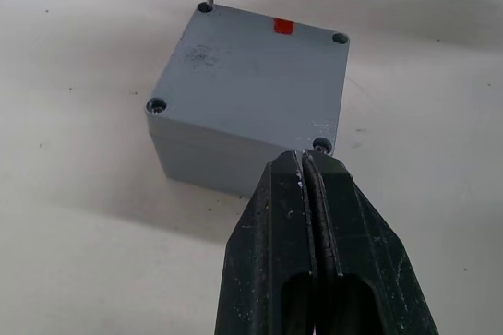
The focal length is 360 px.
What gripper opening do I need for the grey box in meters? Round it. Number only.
0.07
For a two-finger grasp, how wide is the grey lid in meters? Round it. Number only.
0.07
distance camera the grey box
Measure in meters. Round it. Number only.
0.15
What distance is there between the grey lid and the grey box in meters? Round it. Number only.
0.04
